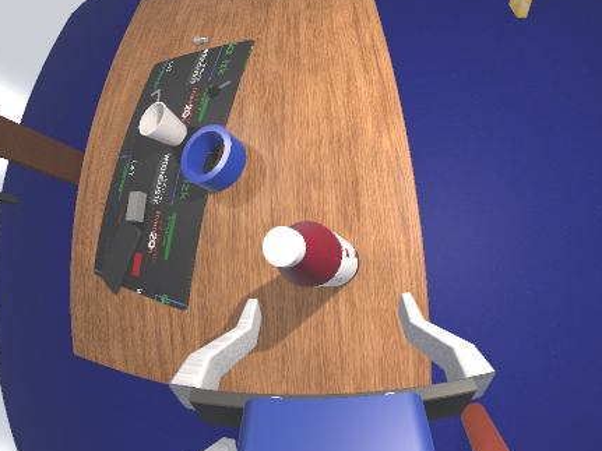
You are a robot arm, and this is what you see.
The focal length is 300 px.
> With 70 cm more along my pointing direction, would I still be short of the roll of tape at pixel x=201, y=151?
No
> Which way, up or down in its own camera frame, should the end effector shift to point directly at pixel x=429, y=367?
Down
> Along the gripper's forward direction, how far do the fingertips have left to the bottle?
10.3 cm
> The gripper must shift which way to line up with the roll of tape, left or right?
Left
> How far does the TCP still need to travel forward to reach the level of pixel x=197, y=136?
36.2 cm
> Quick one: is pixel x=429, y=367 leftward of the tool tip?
No
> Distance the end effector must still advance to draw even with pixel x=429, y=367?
11.2 cm
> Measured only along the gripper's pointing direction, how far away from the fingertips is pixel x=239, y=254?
26.7 cm
